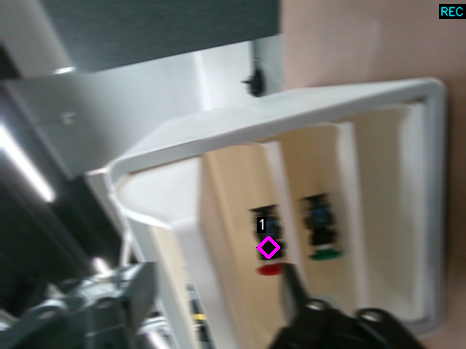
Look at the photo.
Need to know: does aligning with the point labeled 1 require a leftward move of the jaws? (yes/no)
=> no
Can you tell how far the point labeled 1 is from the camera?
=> 326mm
